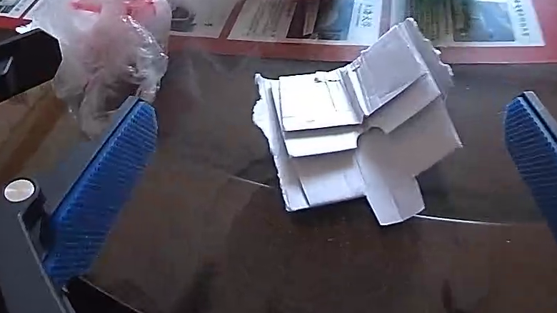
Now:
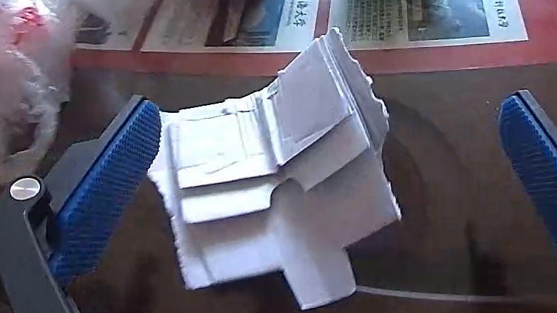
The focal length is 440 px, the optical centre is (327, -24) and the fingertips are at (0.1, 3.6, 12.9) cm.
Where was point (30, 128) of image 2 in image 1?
[129, 90]
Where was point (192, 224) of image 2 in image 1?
[295, 158]
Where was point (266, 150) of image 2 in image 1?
[353, 107]
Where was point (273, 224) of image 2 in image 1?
[358, 161]
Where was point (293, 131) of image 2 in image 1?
[376, 91]
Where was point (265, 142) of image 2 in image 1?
[351, 101]
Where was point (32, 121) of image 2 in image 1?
[135, 83]
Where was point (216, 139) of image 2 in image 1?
[310, 99]
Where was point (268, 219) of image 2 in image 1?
[354, 157]
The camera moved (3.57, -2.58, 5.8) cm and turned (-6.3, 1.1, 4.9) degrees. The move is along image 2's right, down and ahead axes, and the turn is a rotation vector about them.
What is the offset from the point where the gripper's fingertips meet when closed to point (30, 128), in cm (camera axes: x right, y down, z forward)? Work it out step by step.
Match in image 1: (129, 90)
Lens distortion: too large to triangulate
Depth by eye ≈ 17.1 cm
Right of the camera ≈ -14.7 cm
Down from the camera ≈ 7.5 cm
Offset = (right, down, depth) − fingertips = (-14.7, 7.5, 17.1) − (0.1, 3.6, 12.9) = (-14.8, 3.9, 4.2) cm
Between the fingers? no
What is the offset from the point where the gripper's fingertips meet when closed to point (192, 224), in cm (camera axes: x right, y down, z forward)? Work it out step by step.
Match in image 1: (295, 158)
Lens distortion: too large to triangulate
Depth by eye ≈ 13.5 cm
Right of the camera ≈ -4.9 cm
Down from the camera ≈ 8.9 cm
Offset = (right, down, depth) − fingertips = (-4.9, 8.9, 13.5) − (0.1, 3.6, 12.9) = (-5.0, 5.3, 0.6) cm
Between the fingers? no
